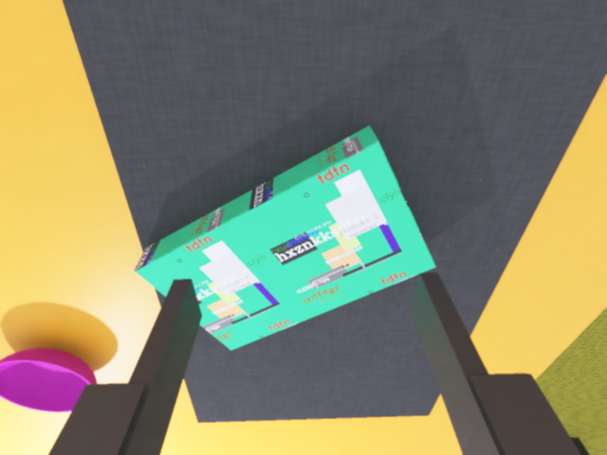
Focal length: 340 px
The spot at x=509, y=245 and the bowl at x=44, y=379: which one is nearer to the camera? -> spot at x=509, y=245
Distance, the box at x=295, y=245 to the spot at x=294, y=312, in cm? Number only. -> 7.5
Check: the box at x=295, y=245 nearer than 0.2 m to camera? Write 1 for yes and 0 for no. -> 0
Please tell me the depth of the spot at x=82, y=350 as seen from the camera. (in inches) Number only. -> 14.0
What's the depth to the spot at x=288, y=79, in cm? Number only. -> 20.7
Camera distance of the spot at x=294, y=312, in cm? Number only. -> 29.1
